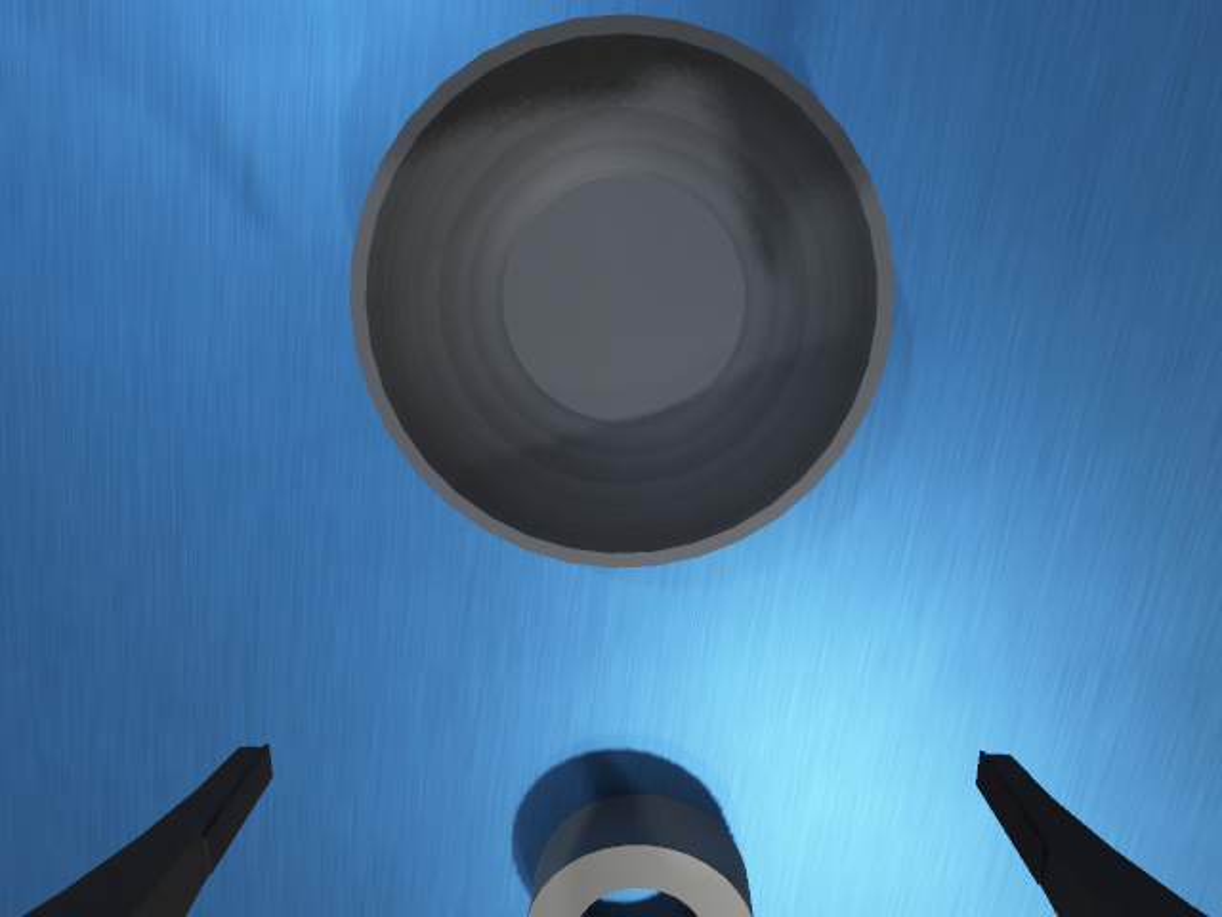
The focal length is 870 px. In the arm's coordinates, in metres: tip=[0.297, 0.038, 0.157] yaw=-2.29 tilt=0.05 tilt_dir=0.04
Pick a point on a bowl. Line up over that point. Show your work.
Bowl: at (621, 291)
Spot straight below the gripper: (635, 541)
Gap right in the picture ≈ -0.003 m
Gap up in the picture ≈ 0.057 m
Picture right, in the arm's axes = (cos(yaw), sin(yaw)) = (cos(-2.29), sin(-2.29)) = (-0.659, -0.752)
Picture up, in the arm's axes = (-sin(yaw), cos(yaw)) = (0.752, -0.659)
Move = gap right × picture right + gap up × picture up = -0.003 × (-0.659, -0.752) + 0.057 × (0.752, -0.659) = (0.045, -0.035) m
Goal = tip + move = (0.297, 0.038) + (0.045, -0.035) = (0.342, 0.003) m
Distance to move = √(0.045² + (-0.035)²) = 0.057 m
Lined up already (within 0.02 m)? 0.057 ≥ 0.02, so no
